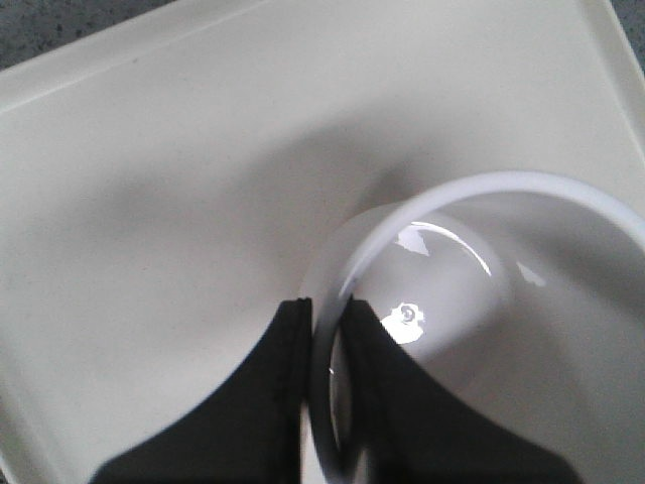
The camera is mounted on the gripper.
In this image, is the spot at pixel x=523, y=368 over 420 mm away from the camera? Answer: No.
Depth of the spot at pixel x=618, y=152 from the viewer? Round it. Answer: Close to 23 cm.
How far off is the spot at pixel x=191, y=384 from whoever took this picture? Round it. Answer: Estimated at 20 cm.
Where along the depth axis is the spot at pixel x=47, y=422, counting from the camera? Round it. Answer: Close to 19 cm.
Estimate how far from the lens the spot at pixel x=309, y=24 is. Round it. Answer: Around 21 cm.
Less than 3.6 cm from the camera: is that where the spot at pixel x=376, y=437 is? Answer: No.
